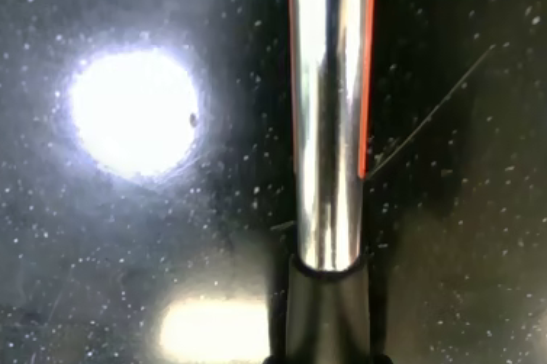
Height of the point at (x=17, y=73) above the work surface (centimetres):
0.0
